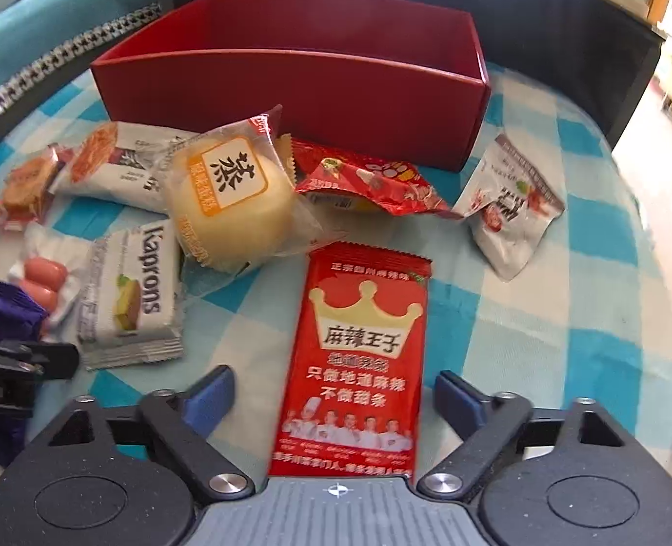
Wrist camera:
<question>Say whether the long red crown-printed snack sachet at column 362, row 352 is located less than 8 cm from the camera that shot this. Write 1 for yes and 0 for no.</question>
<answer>0</answer>
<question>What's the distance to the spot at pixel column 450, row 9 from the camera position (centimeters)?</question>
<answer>26.4 cm</answer>
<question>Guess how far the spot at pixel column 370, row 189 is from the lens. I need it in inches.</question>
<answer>6.3 in</answer>
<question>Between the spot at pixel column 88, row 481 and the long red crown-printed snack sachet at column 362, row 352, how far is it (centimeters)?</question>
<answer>11.6 cm</answer>
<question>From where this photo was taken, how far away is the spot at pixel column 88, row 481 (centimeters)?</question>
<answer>4.6 cm</answer>
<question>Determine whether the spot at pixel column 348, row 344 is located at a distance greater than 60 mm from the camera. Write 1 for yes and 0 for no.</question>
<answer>1</answer>
